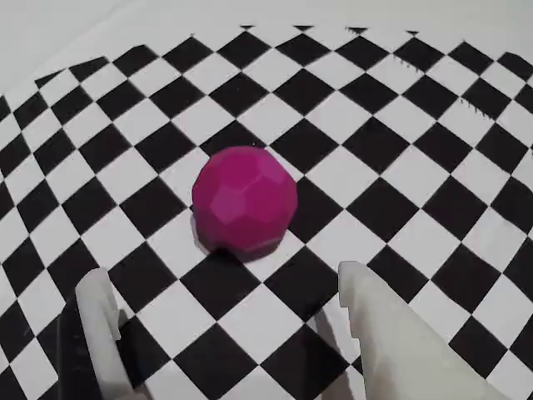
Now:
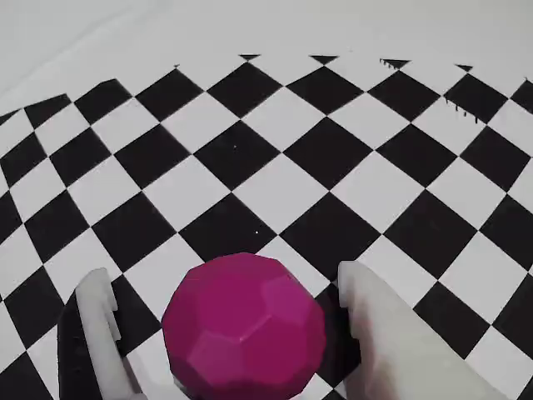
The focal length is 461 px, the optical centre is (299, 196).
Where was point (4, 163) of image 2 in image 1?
[55, 109]
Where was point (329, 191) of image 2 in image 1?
[304, 117]
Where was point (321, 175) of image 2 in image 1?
[298, 107]
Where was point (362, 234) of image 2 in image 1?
[326, 145]
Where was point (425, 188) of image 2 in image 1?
[373, 115]
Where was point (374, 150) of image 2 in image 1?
[337, 90]
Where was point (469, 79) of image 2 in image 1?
[414, 41]
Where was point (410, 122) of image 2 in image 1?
[365, 72]
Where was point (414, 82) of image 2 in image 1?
[370, 44]
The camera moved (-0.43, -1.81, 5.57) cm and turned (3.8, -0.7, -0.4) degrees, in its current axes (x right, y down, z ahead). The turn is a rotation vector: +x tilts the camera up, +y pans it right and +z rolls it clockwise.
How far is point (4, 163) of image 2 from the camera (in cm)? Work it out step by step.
Match in image 1: (55, 109)
Lens distortion: too large to triangulate
Depth by eye ≈ 13.9 cm
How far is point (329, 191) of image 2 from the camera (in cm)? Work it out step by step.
Match in image 1: (304, 117)
Lens distortion: small
Without the rotation = (304, 117) rotated by (-3.8, 0.7, 0.4) degrees = (310, 148)
Disparity in y = 148 - 191 = -43 px
Pixels from centre = 148 - 196 = -48 px
Depth = (focal length * move down - pixels from centre * move ahead) / disparity = (461 * (-1.81) - (-48) * 5.57) / (-43) = (-834.41 - (-267.36)) / (-43) = -567.05 / (-43) = 13.2 cm
